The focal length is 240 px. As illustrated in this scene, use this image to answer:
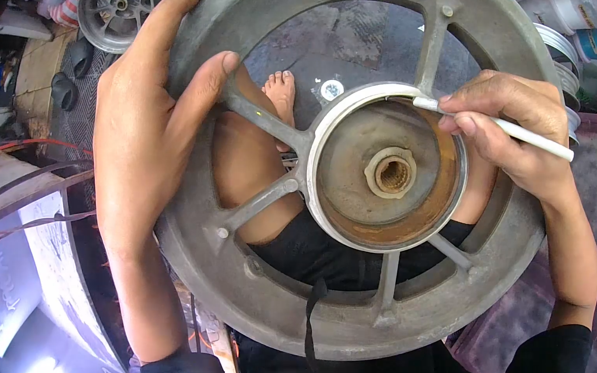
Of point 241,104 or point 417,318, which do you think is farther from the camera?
point 417,318

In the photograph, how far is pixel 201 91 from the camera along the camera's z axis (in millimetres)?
115

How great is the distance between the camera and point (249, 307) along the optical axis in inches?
7.61

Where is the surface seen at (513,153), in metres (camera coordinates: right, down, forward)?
(0.126, -0.021, 0.098)

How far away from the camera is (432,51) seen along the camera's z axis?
15.7 centimetres

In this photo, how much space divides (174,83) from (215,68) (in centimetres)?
2.9

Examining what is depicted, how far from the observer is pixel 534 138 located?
0.09 metres

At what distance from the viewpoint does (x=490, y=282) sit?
186 millimetres

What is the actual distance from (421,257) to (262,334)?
0.23 metres

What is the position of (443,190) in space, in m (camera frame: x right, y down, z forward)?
(0.153, 0.004, 0.221)

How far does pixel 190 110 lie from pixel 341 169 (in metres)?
0.15

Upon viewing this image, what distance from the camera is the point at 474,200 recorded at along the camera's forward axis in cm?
24.8

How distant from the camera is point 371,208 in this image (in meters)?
0.24

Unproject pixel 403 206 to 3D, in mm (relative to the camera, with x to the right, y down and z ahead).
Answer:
(113, 21, 240)

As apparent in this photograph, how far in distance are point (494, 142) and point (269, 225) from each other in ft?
0.79

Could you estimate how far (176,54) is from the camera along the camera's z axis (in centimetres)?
11.5

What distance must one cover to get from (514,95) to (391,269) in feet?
0.68

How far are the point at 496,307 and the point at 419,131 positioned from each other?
100.1 centimetres

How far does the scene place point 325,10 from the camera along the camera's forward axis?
23.68 inches
